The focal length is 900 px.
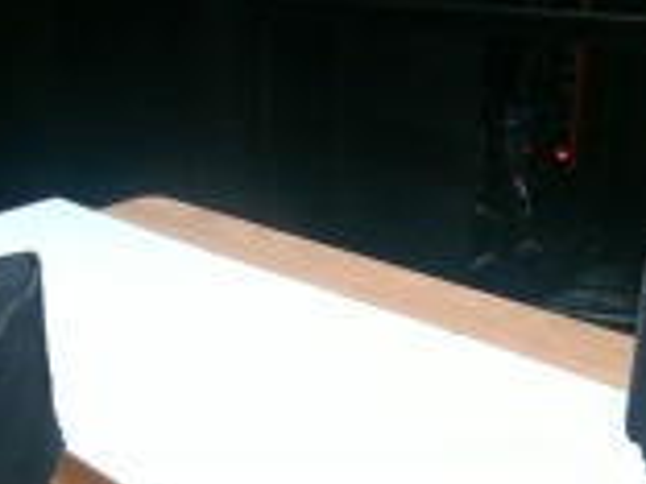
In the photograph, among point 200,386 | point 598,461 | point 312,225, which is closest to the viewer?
point 598,461

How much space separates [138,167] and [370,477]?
1.291m

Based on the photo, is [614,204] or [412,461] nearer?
[412,461]

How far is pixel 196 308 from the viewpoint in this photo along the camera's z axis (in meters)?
0.553

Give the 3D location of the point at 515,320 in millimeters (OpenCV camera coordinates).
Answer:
(118, 49, 571)

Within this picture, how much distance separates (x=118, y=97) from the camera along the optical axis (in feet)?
5.088

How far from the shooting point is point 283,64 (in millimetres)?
1640

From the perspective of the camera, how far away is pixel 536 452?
1.329ft

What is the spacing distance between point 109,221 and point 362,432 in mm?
349

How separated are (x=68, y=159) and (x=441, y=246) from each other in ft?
2.349

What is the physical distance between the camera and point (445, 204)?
1719 mm

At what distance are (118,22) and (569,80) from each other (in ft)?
3.533

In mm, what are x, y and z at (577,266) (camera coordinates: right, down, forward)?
(582, 58, 2123)

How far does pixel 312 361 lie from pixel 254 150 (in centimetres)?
123.2

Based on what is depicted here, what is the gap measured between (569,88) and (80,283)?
67.77 inches

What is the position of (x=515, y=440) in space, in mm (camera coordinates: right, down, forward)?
(86, 90, 414)

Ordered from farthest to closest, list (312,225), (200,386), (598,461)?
(312,225)
(200,386)
(598,461)

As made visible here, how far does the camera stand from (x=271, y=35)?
1631 mm

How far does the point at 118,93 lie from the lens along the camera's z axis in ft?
5.080

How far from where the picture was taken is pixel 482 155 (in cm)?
175.9

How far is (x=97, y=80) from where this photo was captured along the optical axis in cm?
151.0

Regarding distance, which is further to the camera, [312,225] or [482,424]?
[312,225]
